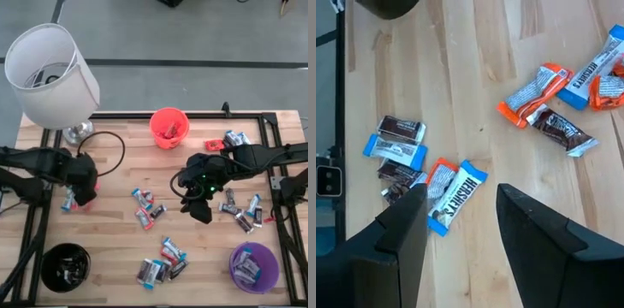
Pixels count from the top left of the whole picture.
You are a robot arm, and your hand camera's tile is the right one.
**Question:** With 9 cm more along my pointing direction, would I still be short of the blue-ended bar near (453, 196)? Return a boolean.
**Answer:** True

